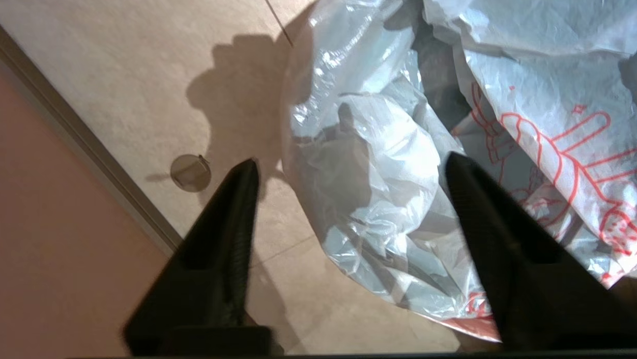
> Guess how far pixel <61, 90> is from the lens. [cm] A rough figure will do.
46
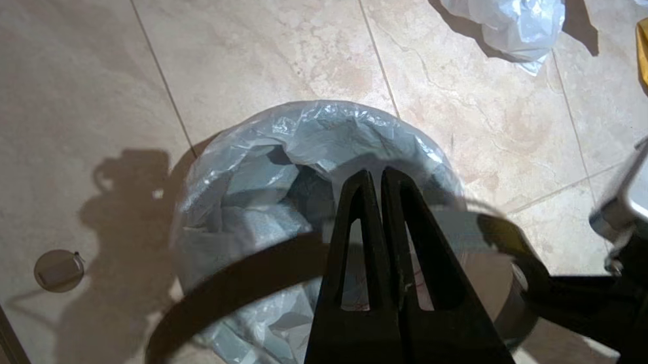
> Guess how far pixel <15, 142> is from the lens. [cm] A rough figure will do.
57
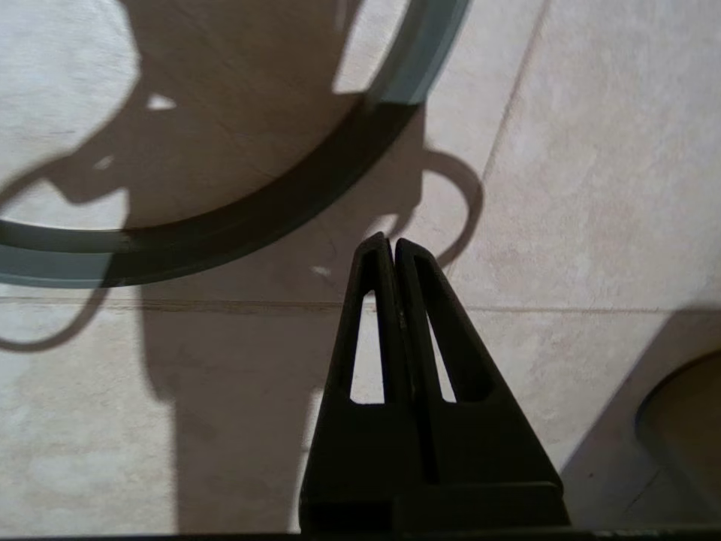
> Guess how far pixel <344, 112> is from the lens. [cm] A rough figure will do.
18
